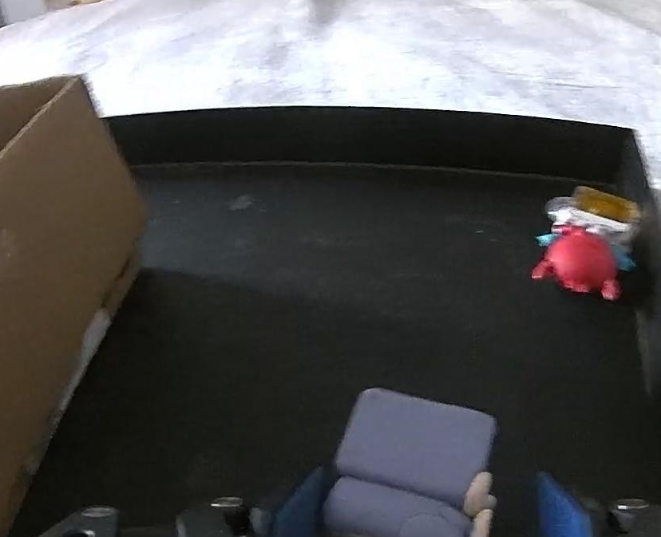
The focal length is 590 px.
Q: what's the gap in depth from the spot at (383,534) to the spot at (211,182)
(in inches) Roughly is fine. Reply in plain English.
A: The front-to-back separation from the spot at (383,534) back to the spot at (211,182) is 7 inches.
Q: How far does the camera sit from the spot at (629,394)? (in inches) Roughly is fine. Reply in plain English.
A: The distance from the camera to the spot at (629,394) is 7 inches.
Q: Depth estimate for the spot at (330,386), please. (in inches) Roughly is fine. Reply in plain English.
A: The depth of the spot at (330,386) is 8 inches.
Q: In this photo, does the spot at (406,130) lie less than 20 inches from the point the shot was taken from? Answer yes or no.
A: Yes.
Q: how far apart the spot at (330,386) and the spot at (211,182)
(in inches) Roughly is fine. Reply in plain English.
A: From the spot at (330,386) to the spot at (211,182) it is 5 inches.
